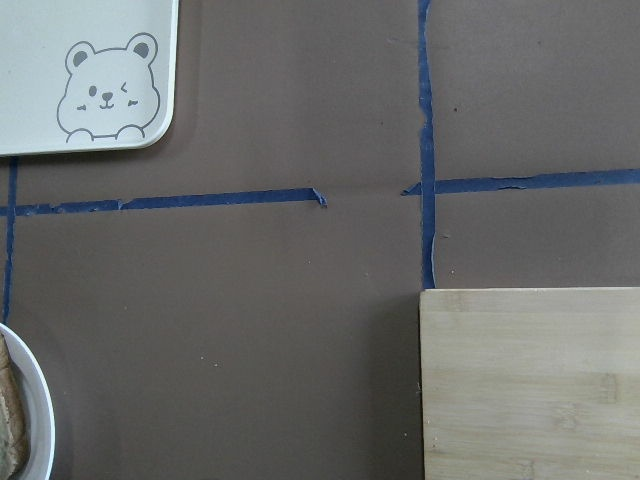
Give me the depth of the point at 537,338. 30.1 centimeters
Say how far the point at 570,281 is from the point at 162,131. 33.8 centimeters
what is distance of the point at 162,131 to the camera 39.5 centimeters
Taking the point at 523,75 as the closer one, how much farther is the point at 64,28? 11.0 centimeters
